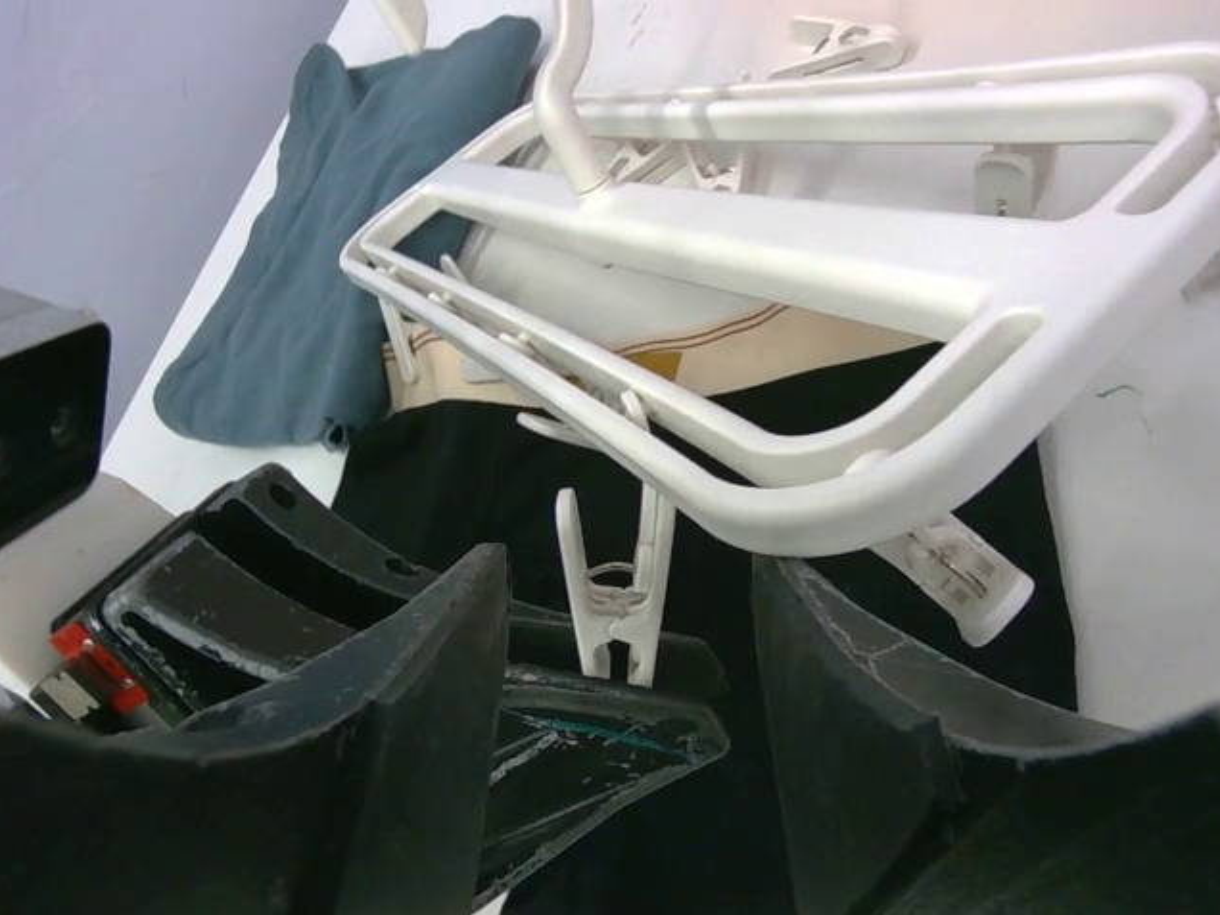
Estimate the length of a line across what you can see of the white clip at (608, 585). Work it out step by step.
Actual span: about 2.2 cm
Endpoints: (568, 585), (666, 585)
Span in pixels = 666 - 568 = 98 px
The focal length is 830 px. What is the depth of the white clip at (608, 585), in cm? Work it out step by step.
Distance from the camera = focal length * actual span / span in pixels = 830 * 2.2 / 98 = 18.6 cm
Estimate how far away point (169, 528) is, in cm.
18.4
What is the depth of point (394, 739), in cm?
7.8
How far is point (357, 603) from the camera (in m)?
0.189
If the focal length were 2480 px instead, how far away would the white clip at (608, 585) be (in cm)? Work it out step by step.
Distance from the camera = focal length * actual span / span in pixels = 2480 * 2.2 / 98 = 55.7 cm
